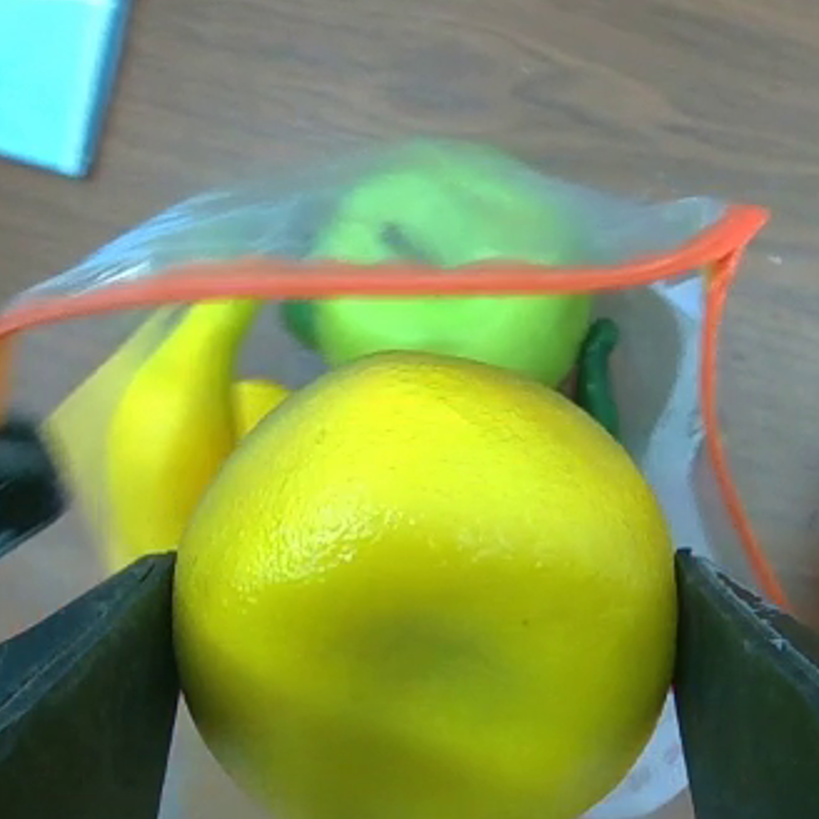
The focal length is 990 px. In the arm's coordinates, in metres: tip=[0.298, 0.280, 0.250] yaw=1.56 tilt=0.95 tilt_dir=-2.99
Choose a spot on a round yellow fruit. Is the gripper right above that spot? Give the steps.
Round yellow fruit: pixel (418, 558)
Where the gripper would land: (427, 578)
Gap right in the picture ~ 0.006 m
Gap up in the picture ~ 0.004 m
Picture right, in the arm's axes = (cos(yaw), sin(yaw)) = (cos(1.56), sin(1.56)) = (0.011, 1.000)
Picture up, in the arm's axes = (-sin(yaw), cos(yaw)) = (-1.000, 0.011)
Move = gap right * picture right + gap up * picture up = 0.006 * (0.011, 1.000) + 0.004 * (-1.000, 0.011) = (-0.004, 0.006) m
Goal = tip + move = (0.298, 0.280) + (-0.004, 0.006) = (0.294, 0.286) m
Length of the move = sqrt((-0.004)**2 + 0.006**2) = 0.007 m
Lined up (within 0.02 m)? 0.007 < 0.02, so yes
